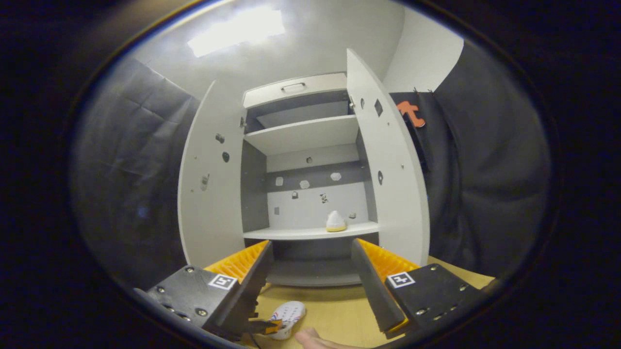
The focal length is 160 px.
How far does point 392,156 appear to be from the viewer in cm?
27.8

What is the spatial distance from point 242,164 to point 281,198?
30.0cm

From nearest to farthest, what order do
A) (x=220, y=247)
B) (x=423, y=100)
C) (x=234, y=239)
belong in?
(x=220, y=247)
(x=234, y=239)
(x=423, y=100)

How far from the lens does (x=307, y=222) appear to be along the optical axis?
2.419 ft

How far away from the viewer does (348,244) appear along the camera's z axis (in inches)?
25.55

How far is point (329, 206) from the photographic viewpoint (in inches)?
29.08

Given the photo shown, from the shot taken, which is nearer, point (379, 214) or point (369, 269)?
point (369, 269)

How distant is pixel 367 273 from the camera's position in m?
0.090

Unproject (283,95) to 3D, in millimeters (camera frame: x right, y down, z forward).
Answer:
(-124, -416, 593)

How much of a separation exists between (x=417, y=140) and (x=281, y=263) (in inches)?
45.34

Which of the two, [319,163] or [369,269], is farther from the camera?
[319,163]

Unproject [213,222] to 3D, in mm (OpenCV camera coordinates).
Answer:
(-270, 141, 354)

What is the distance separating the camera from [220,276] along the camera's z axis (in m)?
0.065

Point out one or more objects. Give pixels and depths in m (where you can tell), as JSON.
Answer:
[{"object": "floor shoe", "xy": [288, 312]}, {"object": "cabinet shelf", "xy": [301, 233], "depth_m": 0.485}]

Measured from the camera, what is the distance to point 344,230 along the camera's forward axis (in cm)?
46.7

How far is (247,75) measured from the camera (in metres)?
1.427

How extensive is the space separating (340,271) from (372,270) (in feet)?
1.598

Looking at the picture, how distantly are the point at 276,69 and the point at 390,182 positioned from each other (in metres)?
1.992
